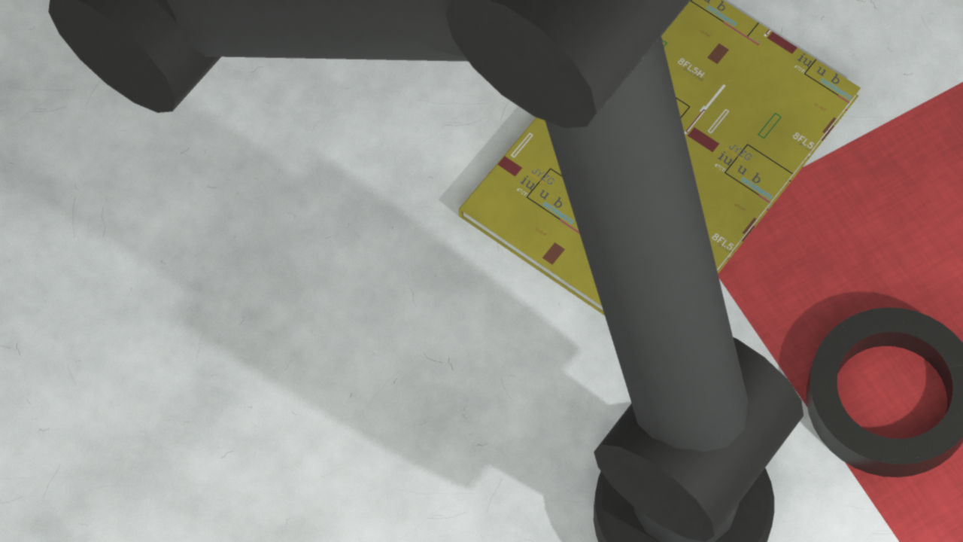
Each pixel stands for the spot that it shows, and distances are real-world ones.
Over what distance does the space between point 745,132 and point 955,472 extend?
27.7 cm

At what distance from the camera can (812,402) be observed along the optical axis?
5.882 ft

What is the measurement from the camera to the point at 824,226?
1.870m

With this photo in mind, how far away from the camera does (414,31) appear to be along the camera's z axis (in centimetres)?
133.3

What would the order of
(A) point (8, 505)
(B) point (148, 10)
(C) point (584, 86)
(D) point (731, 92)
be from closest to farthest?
(C) point (584, 86)
(B) point (148, 10)
(A) point (8, 505)
(D) point (731, 92)

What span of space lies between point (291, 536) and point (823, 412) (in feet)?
1.166

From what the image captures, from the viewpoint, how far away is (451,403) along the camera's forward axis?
1814mm

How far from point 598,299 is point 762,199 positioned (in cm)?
13.6

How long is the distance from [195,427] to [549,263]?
260 millimetres

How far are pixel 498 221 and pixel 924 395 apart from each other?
308mm

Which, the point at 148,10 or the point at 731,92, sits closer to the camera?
the point at 148,10

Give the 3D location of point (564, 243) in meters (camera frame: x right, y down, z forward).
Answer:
(0.056, -0.019, 1.850)

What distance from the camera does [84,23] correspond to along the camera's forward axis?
1.448m

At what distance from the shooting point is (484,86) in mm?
1915

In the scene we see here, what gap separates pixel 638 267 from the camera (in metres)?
1.438

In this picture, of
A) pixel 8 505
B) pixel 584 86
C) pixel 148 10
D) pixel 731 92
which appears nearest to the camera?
pixel 584 86

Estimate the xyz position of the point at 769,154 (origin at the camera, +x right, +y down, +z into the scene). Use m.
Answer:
(0.197, -0.080, 1.879)

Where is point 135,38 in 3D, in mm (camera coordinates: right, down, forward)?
(-179, -120, 1421)

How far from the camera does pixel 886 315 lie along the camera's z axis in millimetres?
1816

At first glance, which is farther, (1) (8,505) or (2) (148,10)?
(1) (8,505)

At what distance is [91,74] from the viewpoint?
1917 mm

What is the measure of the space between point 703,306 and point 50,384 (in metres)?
0.526
